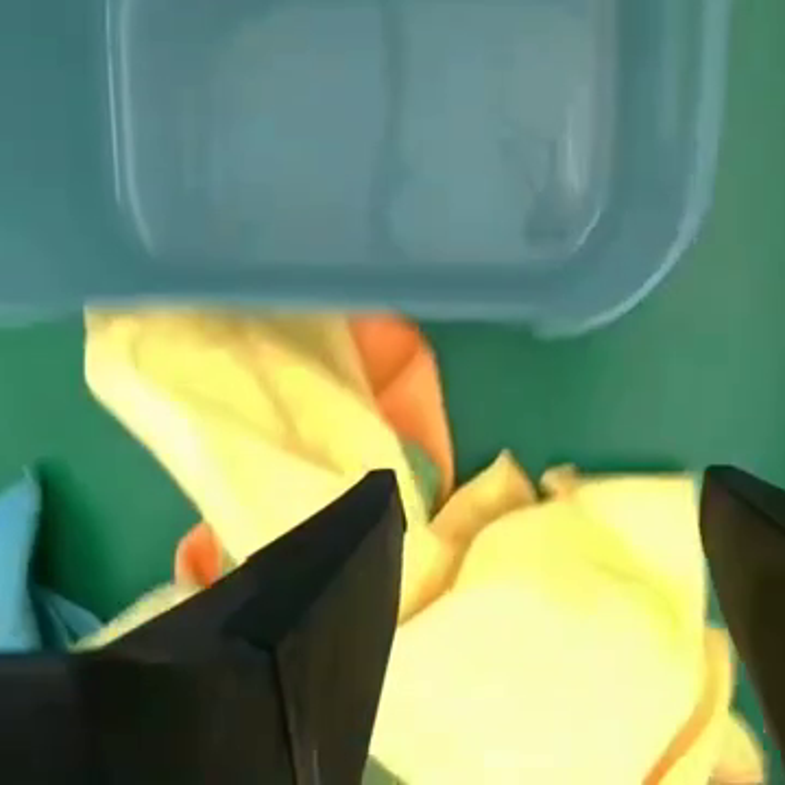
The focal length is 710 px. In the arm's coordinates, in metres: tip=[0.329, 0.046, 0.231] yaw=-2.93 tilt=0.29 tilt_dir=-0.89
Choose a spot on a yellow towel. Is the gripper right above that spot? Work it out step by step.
Yellow towel: at (550, 635)
Spot straight below the gripper: (570, 383)
Offset right in the image ~ -0.005 m
Offset up in the image ~ -0.097 m
Image right, in the arm's axes = (cos(yaw), sin(yaw)) = (cos(-2.93), sin(-2.93)) = (-0.978, -0.210)
Image up, in the arm's axes = (-sin(yaw), cos(yaw)) = (0.210, -0.978)
Move = offset right * image right + offset up * image up = -0.005 * (-0.978, -0.210) + (-0.097) * (0.210, -0.978) = (-0.015, 0.096) m
New position = tip + move = (0.329, 0.046) + (-0.015, 0.096) = (0.314, 0.142) m
Length of the move = sqrt((-0.015)**2 + 0.096**2) = 0.097 m
Lined up (within 0.02 m)? 0.097 >= 0.02, so no
